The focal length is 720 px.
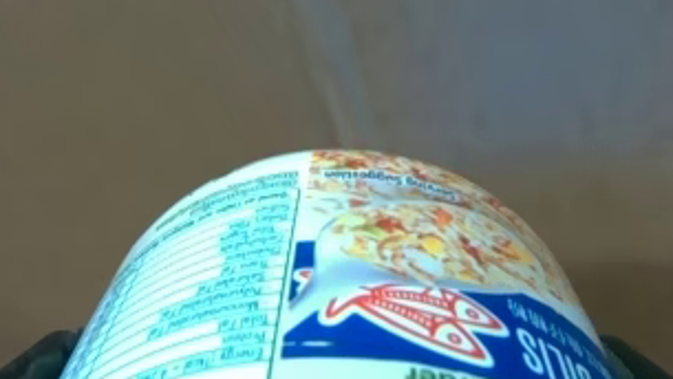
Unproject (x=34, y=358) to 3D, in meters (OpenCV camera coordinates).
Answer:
(-0.035, 0.019, 0.085)

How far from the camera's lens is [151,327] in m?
0.074

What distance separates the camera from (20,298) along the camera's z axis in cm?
36.0

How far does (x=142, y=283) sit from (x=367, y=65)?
0.418 feet

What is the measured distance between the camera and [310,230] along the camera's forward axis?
0.080m

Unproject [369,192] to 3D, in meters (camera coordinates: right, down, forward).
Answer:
(0.004, 0.000, 0.087)

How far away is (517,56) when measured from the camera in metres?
0.180

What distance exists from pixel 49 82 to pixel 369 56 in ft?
0.422

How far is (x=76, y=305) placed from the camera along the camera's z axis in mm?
342

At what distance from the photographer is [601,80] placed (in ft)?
0.575

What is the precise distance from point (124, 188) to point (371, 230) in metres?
0.212

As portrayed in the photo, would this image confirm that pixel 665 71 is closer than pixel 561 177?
Yes

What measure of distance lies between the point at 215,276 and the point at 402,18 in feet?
0.415

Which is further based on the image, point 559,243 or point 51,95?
point 51,95

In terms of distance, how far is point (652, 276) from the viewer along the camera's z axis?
0.204 meters

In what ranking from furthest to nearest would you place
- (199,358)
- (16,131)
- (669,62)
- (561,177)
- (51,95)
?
(16,131) > (51,95) > (561,177) > (669,62) > (199,358)

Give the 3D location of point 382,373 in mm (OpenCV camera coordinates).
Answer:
(4, 15, 62)

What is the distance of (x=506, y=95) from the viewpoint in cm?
18.8

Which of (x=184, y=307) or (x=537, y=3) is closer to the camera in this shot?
(x=184, y=307)

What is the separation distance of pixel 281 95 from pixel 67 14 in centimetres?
8.1

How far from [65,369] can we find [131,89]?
172 mm

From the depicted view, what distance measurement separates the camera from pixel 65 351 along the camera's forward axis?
8.8 centimetres

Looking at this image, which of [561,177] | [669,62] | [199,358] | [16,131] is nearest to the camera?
[199,358]
